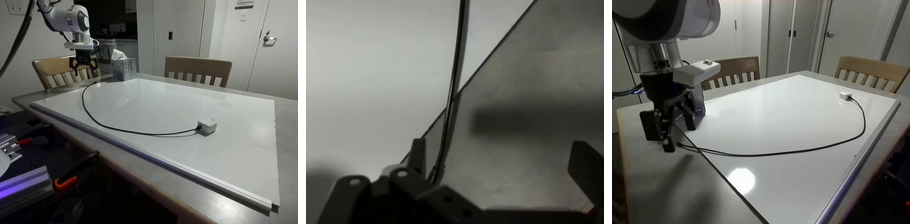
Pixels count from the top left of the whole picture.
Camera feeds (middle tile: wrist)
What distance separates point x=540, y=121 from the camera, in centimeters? Approximately 22.0 centimeters
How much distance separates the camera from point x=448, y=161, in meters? Approximately 0.221 meters
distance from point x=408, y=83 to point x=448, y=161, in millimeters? Approximately 73 millimeters
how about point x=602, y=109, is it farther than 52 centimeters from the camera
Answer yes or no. No
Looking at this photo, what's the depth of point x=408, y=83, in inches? Approximately 8.0 inches
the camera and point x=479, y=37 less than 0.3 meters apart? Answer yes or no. Yes
